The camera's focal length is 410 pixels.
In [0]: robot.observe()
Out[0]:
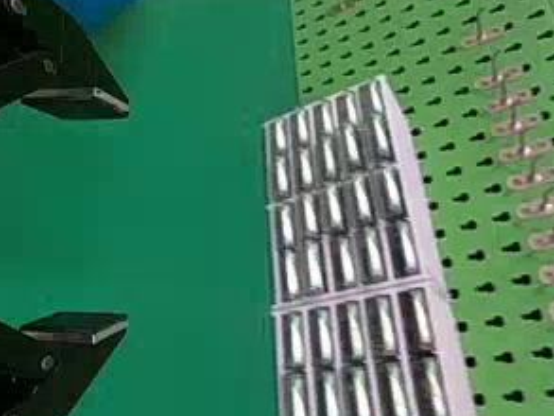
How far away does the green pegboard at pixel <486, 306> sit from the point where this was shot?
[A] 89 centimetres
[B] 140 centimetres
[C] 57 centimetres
[C]
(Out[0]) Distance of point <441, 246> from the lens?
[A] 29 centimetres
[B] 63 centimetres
[B]
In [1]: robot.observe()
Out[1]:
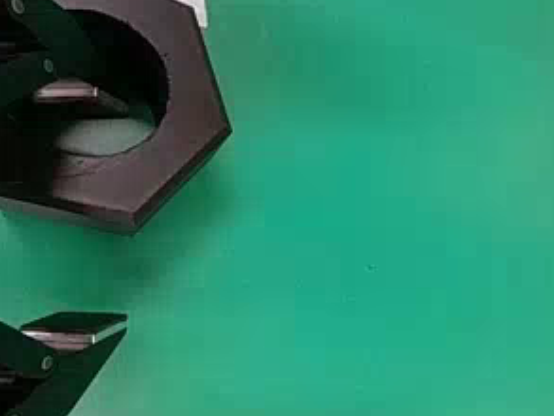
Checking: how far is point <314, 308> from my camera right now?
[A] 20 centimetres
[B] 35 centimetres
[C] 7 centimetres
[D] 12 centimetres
[A]
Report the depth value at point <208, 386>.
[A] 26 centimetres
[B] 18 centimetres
[B]
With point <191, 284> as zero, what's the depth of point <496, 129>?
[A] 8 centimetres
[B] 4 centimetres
[A]
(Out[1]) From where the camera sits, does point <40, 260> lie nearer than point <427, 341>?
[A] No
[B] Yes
[B]
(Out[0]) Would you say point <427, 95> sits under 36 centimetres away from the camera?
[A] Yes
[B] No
[B]
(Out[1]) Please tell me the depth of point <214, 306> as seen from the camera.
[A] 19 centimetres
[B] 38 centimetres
[A]
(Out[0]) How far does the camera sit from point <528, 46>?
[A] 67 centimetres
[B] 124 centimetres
[A]
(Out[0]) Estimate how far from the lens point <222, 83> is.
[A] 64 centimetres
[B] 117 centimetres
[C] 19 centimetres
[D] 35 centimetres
[A]
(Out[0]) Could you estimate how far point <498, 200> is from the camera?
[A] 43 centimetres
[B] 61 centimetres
[B]
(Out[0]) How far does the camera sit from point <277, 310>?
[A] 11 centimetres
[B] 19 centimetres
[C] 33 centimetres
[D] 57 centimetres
[D]
